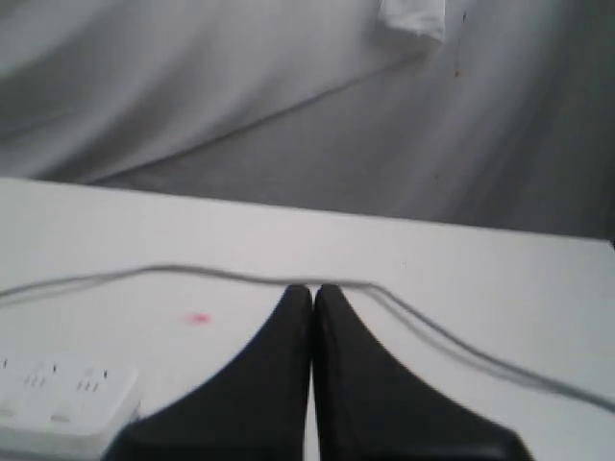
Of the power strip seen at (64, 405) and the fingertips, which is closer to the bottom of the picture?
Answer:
The power strip seen at (64, 405) is nearer the bottom of the picture than the fingertips.
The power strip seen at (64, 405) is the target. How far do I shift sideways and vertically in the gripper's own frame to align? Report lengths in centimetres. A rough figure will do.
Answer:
In the end effector's frame, pointing the fingers straight at the power strip seen at (64, 405) calls for a shift of 17 cm left and 18 cm down.
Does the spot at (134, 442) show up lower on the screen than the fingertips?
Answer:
Yes.
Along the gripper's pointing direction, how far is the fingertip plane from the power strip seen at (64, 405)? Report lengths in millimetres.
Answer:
To be level with the power strip seen at (64, 405), the gripper must still advance 174 mm.
